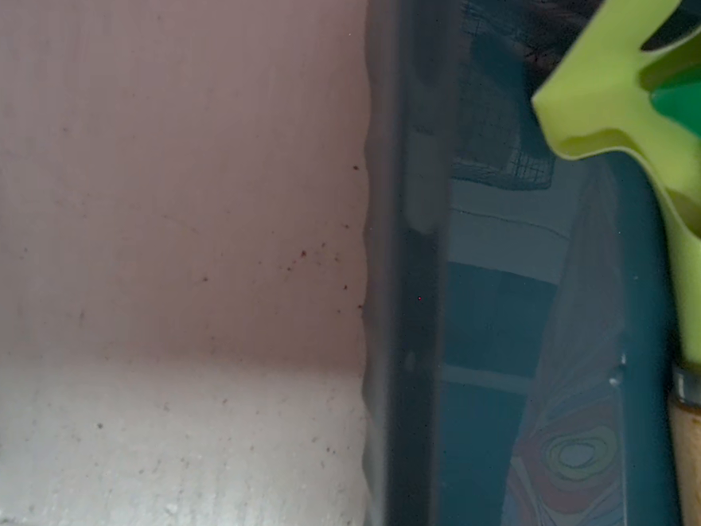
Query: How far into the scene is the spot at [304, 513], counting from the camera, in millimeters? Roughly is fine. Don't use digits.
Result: One hundred twenty-eight millimetres
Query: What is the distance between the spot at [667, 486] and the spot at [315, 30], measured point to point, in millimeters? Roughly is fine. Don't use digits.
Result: One hundred fifty millimetres
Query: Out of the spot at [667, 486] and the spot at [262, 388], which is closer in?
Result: The spot at [262, 388]
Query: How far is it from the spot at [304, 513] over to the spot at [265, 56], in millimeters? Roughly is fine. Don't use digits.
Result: Ninety-seven millimetres
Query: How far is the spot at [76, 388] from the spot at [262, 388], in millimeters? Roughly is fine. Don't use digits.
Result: Thirty-six millimetres
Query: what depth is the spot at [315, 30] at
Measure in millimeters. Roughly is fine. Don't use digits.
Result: One hundred twelve millimetres
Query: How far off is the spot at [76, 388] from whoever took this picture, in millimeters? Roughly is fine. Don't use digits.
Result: One hundred eleven millimetres
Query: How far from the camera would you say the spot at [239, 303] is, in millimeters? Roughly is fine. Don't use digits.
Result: One hundred seventeen millimetres
